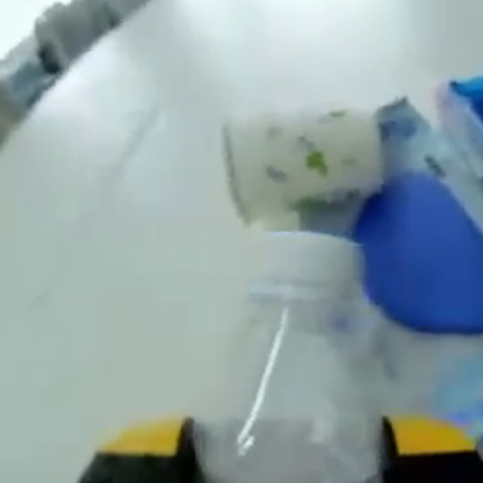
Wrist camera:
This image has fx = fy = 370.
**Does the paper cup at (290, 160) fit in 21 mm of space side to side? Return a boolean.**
false

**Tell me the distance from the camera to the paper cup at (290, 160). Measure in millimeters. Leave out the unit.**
184

